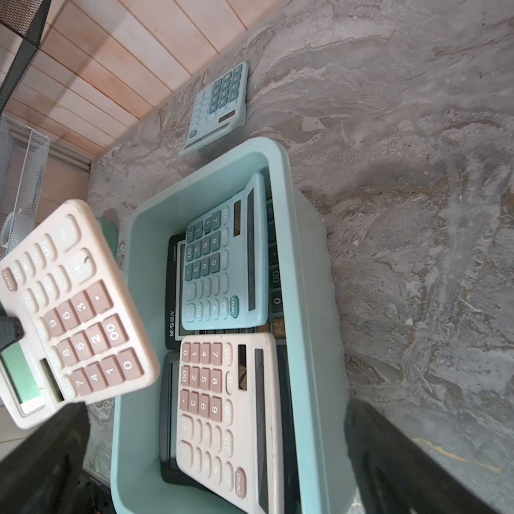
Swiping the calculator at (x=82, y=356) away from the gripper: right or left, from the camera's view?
Left.
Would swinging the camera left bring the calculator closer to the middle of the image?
Yes.
